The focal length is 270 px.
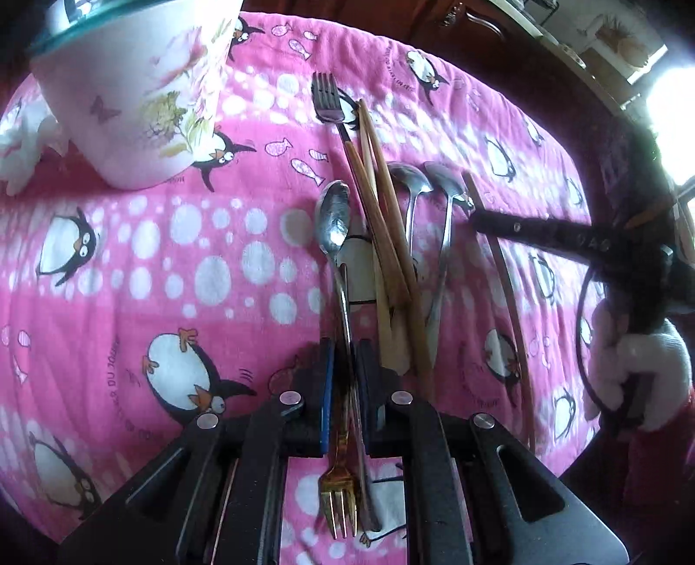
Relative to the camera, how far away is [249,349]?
114 mm

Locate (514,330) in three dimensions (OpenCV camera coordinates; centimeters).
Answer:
(12.8, 3.5, 17.0)

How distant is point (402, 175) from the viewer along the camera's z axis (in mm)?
177

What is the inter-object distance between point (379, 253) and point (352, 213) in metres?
0.031

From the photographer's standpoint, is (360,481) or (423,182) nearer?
(360,481)

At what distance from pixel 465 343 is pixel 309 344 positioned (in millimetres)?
97

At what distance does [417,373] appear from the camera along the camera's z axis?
0.449 feet

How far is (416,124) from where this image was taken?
0.212 metres

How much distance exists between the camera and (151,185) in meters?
0.120

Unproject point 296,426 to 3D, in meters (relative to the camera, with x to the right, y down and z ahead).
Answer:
(-0.014, 0.041, 0.069)

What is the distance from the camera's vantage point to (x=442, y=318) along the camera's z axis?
0.153m

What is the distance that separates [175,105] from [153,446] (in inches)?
6.14

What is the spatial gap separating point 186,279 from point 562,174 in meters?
0.476

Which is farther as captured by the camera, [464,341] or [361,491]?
[464,341]

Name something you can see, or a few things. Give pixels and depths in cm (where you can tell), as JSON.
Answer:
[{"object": "steel spoon", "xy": [333, 222], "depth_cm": 14.0}, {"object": "white flowered cup", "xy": [130, 96]}, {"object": "wooden handle", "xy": [370, 203], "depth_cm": 15.7}, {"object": "pink cloth", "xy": [174, 270], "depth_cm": 11.2}, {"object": "gold fork", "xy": [339, 496], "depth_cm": 9.7}]

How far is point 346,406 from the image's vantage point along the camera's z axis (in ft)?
0.380

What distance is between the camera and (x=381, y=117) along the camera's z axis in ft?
0.658

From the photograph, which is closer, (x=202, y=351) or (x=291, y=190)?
(x=202, y=351)
